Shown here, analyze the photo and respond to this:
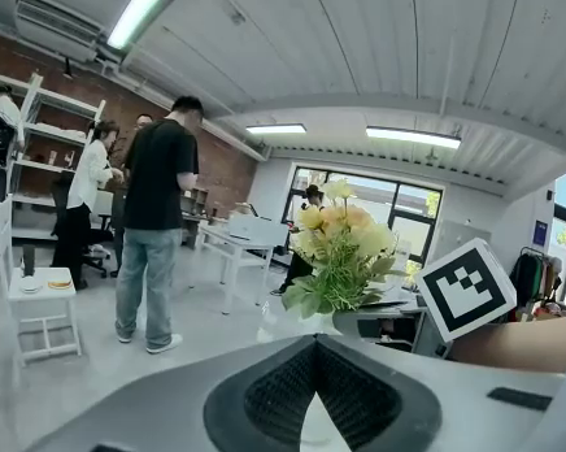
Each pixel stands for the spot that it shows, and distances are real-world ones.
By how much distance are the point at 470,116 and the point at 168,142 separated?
2.649 metres

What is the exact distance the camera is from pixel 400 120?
221.5 centimetres

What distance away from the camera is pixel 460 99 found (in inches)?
54.08

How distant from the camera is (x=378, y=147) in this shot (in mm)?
3182

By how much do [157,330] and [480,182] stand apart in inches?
189.49

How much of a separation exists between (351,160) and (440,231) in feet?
7.360

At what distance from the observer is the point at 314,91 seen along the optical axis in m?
2.330

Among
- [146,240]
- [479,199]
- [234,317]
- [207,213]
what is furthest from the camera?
[207,213]

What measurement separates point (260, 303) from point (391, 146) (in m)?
3.234

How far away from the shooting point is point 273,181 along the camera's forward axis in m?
4.743

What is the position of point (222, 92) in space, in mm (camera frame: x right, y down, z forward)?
(-1029, -2176, 2900)

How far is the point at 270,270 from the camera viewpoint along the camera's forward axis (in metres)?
3.757

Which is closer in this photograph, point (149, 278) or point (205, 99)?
point (149, 278)

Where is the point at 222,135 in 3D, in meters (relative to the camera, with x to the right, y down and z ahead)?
(-1.244, -1.827, 3.810)

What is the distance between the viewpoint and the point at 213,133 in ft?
12.460

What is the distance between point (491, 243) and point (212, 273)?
4801mm

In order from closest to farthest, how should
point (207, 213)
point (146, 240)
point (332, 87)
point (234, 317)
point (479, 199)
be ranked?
point (146, 240) → point (234, 317) → point (332, 87) → point (479, 199) → point (207, 213)

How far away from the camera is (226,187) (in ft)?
14.645

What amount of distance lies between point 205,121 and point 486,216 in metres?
5.429

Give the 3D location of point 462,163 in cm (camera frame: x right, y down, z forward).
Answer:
(293.1, -112.7, 240.5)

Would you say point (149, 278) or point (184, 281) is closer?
point (149, 278)

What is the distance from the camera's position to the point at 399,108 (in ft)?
5.856

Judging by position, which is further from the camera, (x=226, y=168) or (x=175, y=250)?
(x=226, y=168)
